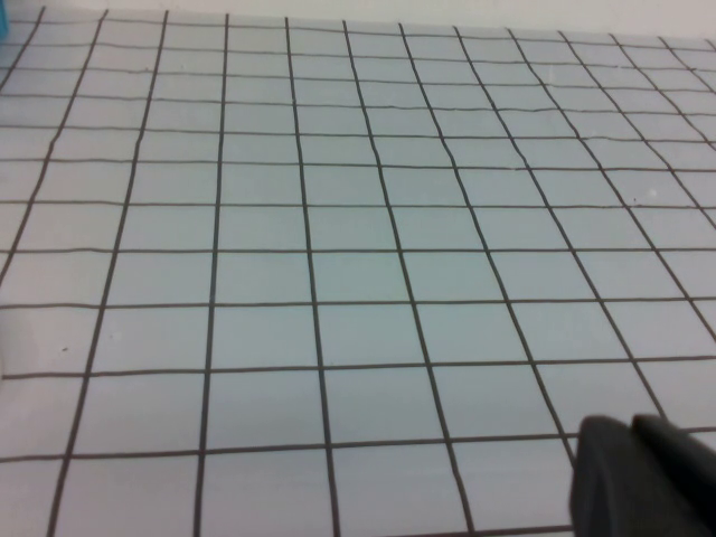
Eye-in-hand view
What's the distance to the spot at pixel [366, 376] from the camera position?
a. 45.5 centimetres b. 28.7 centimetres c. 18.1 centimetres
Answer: b
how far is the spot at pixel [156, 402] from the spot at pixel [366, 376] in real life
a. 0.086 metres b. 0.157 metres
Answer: a
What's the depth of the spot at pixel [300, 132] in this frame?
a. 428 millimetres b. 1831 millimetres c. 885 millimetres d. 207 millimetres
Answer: a
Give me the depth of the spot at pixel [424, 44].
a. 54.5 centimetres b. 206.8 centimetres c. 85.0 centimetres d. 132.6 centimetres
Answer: a
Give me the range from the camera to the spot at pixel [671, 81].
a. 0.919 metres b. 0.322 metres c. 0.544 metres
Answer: c
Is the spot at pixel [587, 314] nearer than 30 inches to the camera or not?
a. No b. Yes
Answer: b
